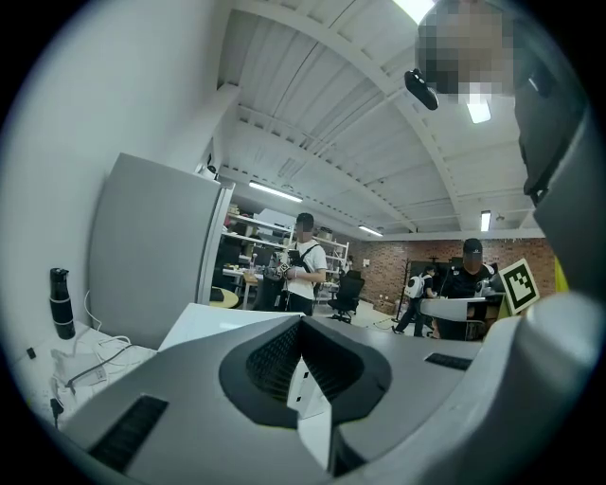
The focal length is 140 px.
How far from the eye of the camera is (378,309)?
13.531 feet

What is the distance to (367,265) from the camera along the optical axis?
5.281 metres

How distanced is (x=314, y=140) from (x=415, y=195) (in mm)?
2350

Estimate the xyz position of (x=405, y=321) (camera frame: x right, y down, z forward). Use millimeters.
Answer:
(2139, 1636, 2383)

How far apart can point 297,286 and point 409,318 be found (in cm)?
274.2

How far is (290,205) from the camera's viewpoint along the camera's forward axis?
4.129m

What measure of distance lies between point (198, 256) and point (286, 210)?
3.725m

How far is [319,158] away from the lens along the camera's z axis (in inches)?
87.89

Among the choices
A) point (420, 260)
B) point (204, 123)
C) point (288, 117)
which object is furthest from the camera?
point (420, 260)

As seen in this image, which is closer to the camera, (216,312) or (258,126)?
(216,312)

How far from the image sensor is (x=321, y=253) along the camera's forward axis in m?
1.353

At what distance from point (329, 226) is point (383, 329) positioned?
134.91 inches

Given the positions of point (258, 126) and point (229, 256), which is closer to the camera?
point (258, 126)

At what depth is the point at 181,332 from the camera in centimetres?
24.6

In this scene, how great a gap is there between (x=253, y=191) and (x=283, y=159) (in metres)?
1.521

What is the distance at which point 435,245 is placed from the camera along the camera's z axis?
3.549 m

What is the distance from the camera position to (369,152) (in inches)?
71.12

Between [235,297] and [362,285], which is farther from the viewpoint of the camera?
[362,285]

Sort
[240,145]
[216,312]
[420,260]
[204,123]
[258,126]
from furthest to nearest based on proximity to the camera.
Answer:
[420,260] → [240,145] → [258,126] → [204,123] → [216,312]

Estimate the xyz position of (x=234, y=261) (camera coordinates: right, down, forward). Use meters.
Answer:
(-1.358, 0.375, 2.674)

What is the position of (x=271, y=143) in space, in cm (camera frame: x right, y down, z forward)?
(-47.8, -151.3, 189.2)

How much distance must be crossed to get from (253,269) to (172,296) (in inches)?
85.28

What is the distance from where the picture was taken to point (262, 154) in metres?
2.392
